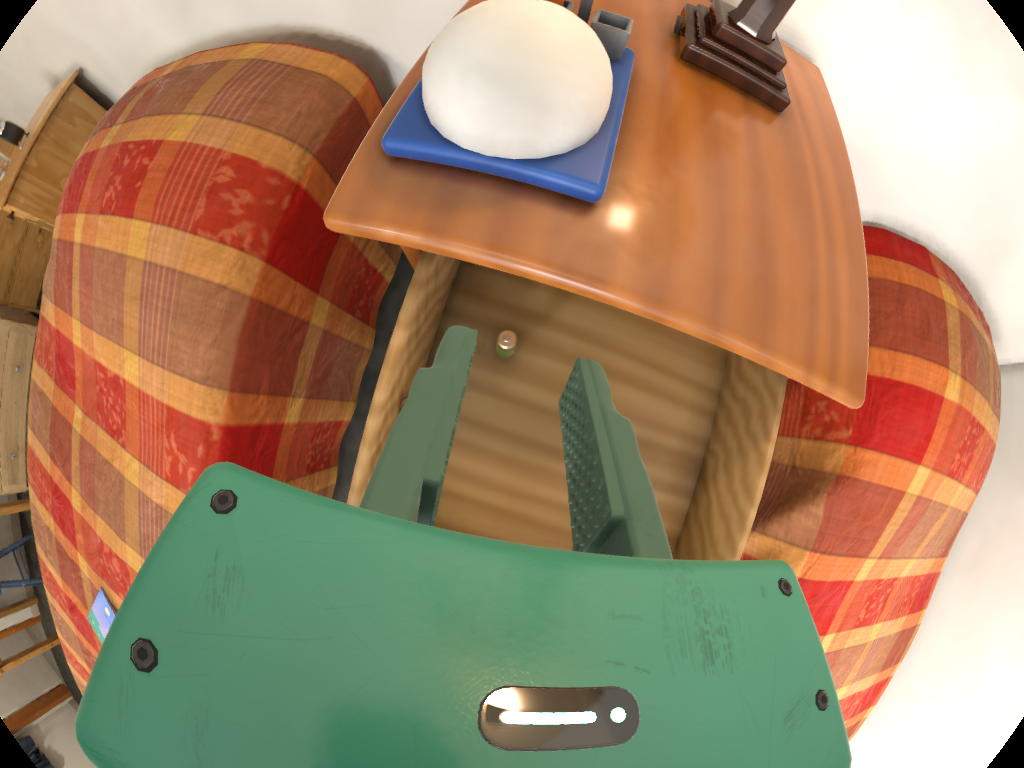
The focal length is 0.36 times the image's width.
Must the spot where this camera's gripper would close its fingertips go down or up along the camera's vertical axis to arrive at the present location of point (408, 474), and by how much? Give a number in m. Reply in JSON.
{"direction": "down", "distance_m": 0.030}

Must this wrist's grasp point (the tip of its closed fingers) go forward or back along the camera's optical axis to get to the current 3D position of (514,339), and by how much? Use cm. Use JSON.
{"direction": "forward", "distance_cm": 11.1}

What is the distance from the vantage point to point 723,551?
23.3cm

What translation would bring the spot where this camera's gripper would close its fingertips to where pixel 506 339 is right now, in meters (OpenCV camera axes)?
(-0.007, -0.019, 0.110)

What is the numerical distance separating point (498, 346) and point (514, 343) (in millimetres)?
18

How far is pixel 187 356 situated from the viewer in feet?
1.13

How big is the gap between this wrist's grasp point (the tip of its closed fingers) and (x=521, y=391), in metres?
0.16

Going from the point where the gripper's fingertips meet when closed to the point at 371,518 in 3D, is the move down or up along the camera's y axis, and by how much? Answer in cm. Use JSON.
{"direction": "down", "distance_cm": 3.1}

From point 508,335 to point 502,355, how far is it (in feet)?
0.14

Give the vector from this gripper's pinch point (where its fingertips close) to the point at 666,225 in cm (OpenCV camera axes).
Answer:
(8.2, -7.6, 3.4)

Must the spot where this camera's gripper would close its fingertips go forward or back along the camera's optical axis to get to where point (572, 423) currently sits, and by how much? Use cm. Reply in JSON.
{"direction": "back", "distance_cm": 3.0}

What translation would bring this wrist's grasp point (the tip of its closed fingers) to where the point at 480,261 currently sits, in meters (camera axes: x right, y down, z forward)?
(-0.020, -0.050, 0.034)

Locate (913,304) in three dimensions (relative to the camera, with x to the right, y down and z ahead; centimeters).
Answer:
(68.3, -13.5, 34.4)

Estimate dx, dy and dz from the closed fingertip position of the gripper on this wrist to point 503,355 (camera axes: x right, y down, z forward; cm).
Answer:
(-1.0, -1.0, 14.7)

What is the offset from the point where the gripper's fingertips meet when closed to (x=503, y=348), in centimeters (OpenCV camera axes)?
(-1.0, -1.3, 11.4)

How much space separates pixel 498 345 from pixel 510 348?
0.01 m

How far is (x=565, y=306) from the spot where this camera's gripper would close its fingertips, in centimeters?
17.9

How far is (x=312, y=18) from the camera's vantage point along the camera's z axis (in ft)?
1.08

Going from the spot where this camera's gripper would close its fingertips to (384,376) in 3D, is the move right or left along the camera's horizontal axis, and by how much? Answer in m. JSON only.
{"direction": "left", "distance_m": 0.080}

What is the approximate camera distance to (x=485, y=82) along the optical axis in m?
0.12
